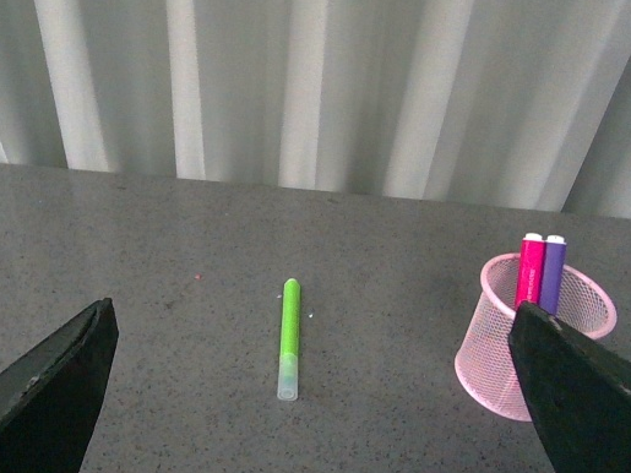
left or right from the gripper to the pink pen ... right
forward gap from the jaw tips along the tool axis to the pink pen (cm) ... 21.4
